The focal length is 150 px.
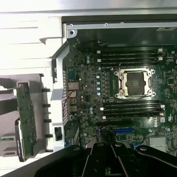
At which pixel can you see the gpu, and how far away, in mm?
(26, 118), 326 mm

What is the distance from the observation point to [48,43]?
0.21m

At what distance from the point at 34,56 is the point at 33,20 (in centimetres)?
9.1

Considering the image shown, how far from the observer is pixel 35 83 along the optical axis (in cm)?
37.2

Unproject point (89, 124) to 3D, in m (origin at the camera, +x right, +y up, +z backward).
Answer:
(0.004, -0.091, -0.362)

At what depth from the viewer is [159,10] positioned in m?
0.36

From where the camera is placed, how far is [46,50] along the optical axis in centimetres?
21.7

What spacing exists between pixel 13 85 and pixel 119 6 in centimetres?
33.7

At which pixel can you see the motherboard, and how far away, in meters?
(174,88), 0.349 meters

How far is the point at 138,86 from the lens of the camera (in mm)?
350

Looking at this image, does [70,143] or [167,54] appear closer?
[70,143]

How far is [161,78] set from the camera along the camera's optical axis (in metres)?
0.35

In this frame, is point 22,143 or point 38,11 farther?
point 38,11

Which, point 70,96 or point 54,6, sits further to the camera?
point 54,6

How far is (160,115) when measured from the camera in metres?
0.34

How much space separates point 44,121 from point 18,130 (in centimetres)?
8.6

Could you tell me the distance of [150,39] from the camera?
0.995ft

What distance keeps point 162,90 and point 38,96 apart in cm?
31.6

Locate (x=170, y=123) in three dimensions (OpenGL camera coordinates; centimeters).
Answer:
(20.9, -8.9, -35.1)
